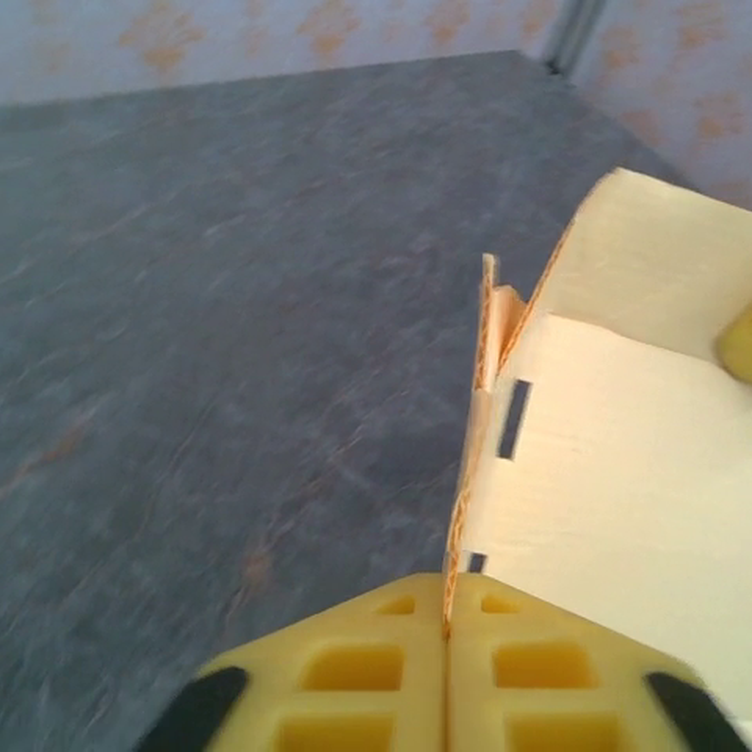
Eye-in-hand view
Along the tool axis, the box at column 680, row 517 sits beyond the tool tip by 7cm.
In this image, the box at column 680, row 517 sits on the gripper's right.
